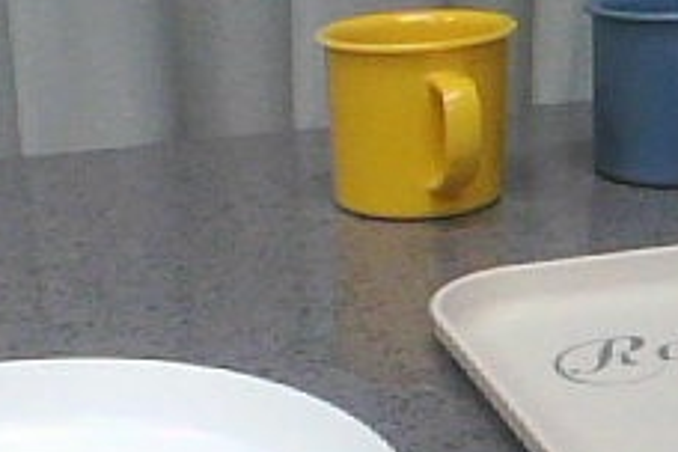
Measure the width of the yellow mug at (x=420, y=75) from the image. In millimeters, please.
67 mm

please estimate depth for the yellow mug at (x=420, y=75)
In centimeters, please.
53.9 cm

